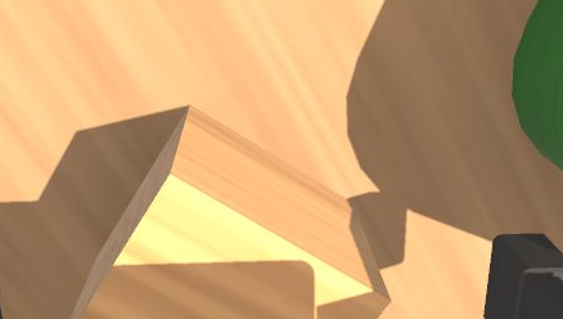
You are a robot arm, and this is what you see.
### How far does the camera sit from the point at (172, 113)?
Maybe 15.8 centimeters.

### Is the block at (224, 293) further away from the camera than the point at (428, 5)? Return a boolean.
False

### What's the 3D distance the point at (233, 138) to the block at (224, 293)?
Around 4.4 centimeters.

### So how far away from us is the point at (307, 9) in this picture?
Somewhere near 15.2 centimeters.

### How far into the scene is the point at (377, 242), counting from the camera?
The camera is 17.2 centimeters from the point at (377, 242).

